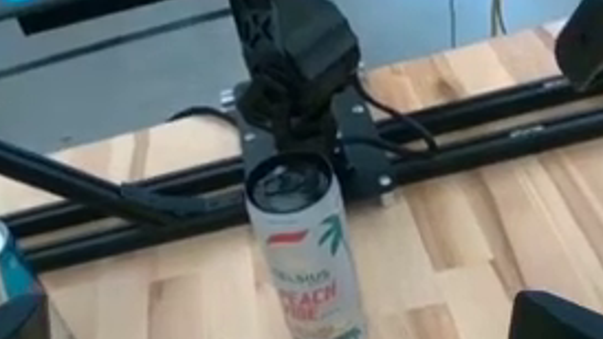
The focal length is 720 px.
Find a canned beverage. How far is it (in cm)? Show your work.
Location: (293, 188)
Endpoints: (269, 268), (348, 248)
Size in the image = √((348 - 269)² + (268 - 248)²) = 81 px
True size ≈ 5.0 cm
Depth = focal length × true size / size in the image = 720 × 5.0 / 81 = 44.4 cm
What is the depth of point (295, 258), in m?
0.434
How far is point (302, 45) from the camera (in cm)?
51.4
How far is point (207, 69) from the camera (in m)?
2.467
